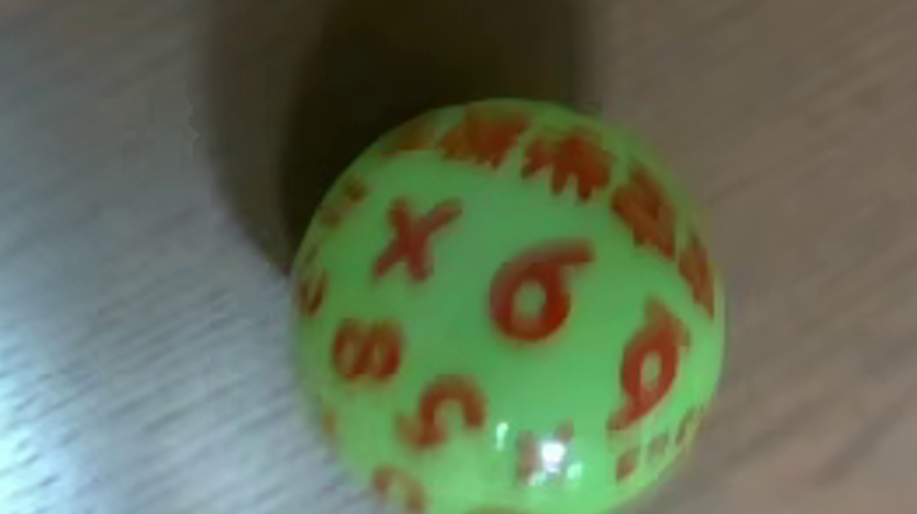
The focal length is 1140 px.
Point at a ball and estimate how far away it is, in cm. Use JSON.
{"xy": [505, 281], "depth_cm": 14.6}
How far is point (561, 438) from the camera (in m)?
0.148
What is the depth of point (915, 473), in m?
0.281
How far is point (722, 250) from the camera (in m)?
0.227
